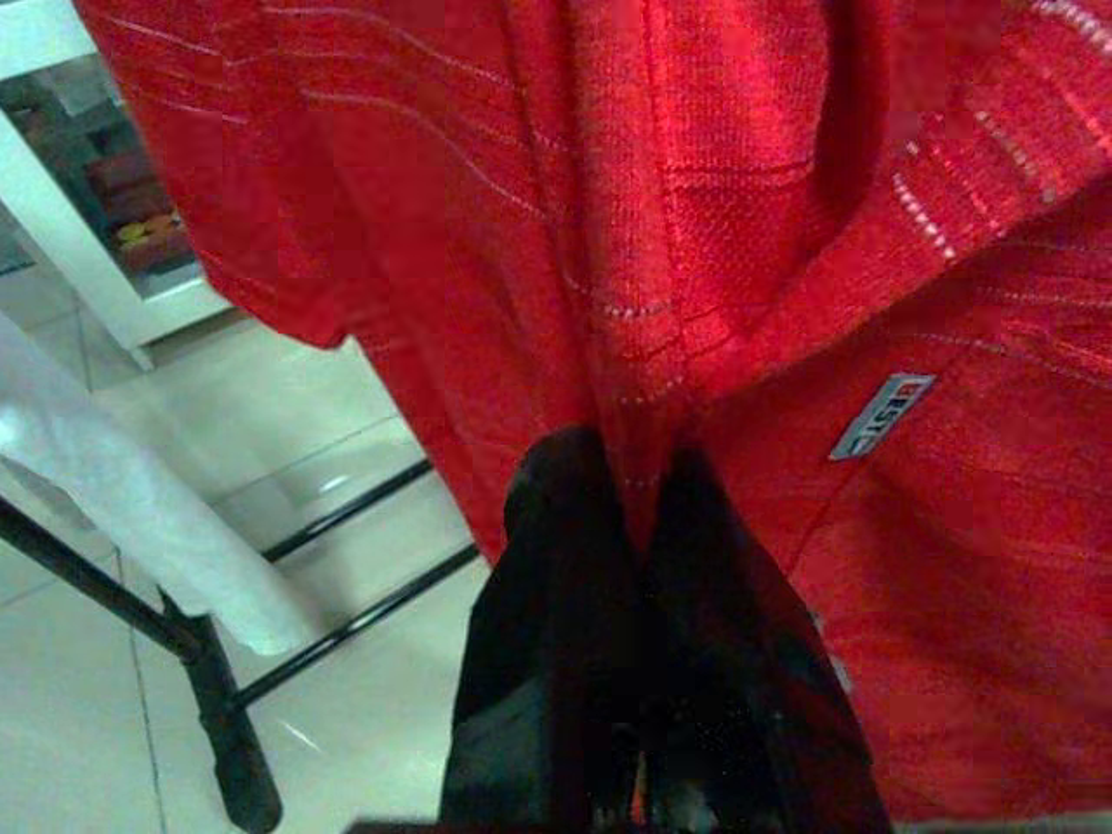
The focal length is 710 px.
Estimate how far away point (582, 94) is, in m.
0.064
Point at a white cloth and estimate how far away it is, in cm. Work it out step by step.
Location: (113, 473)
Edge pixels: (105, 532), (165, 467)
Apparent span = √((165 - 105)² + (532 - 467)²) = 88 px
True span ≈ 6.6 cm
Distance = focal length × true span / apparent span = 710 × 6.6 / 88 = 53.2 cm
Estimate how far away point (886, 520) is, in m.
0.137
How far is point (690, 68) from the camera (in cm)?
6.6
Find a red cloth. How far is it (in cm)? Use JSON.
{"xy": [666, 225], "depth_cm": 6.7}
